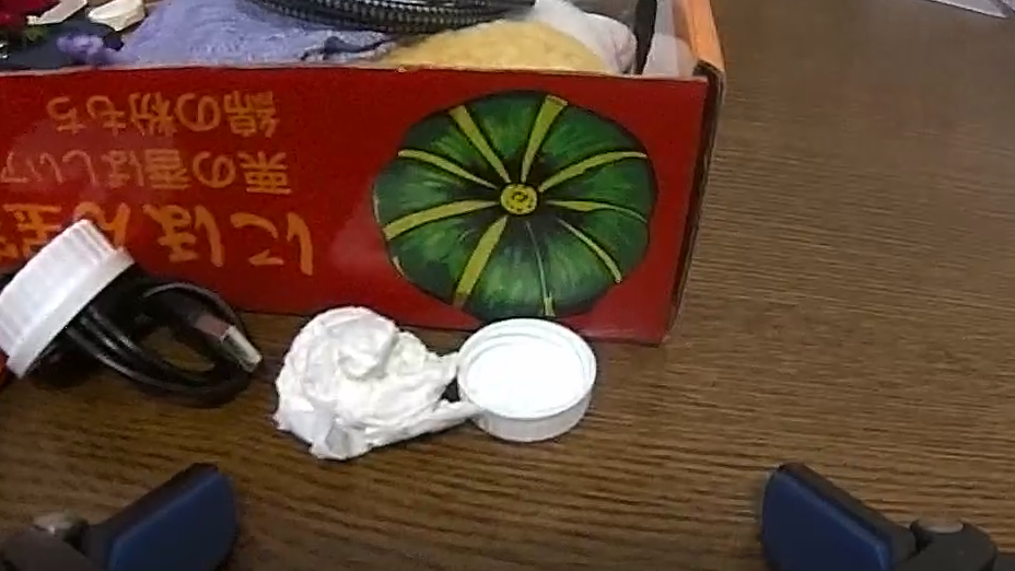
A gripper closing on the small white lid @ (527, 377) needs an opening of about 3 cm.
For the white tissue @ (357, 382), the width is 4 cm.
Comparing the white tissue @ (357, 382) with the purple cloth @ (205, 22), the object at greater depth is the purple cloth.
